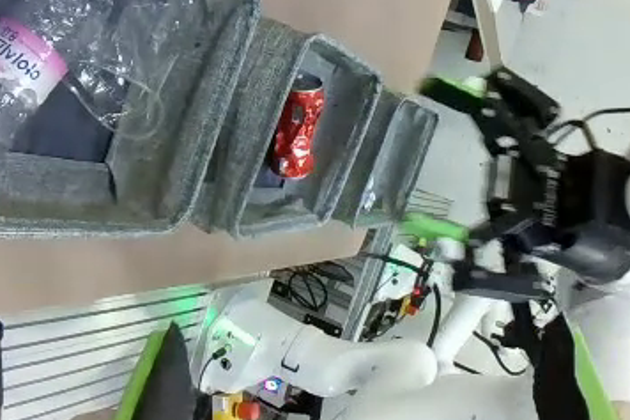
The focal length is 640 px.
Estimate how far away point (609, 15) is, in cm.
360.3
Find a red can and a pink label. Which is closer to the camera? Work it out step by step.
Red can: at (291, 149), depth ≈ 77.0 cm
Pink label: at (23, 61), depth ≈ 35.3 cm
Comparison: 35.3 < 77.0
Closer: pink label
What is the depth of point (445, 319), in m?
2.067
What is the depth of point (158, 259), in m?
0.664
